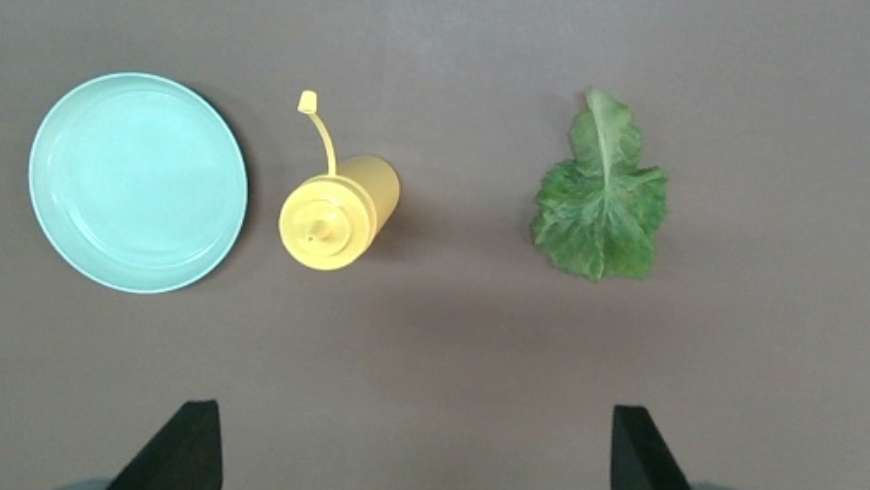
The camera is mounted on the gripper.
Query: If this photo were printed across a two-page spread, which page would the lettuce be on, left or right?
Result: right
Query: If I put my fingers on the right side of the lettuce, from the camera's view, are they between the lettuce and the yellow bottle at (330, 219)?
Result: no
